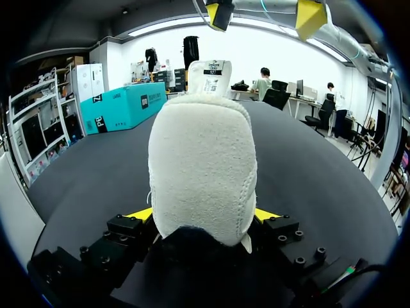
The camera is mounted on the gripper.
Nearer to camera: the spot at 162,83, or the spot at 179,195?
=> The spot at 179,195
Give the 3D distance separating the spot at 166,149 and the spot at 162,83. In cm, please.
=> ~75.7 cm
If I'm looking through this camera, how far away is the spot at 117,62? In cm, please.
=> ~233.5 cm
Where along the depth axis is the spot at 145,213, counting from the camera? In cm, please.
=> ~9.0 cm
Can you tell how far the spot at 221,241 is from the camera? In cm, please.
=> ~6.4 cm
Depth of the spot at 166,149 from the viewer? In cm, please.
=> ~6.3 cm
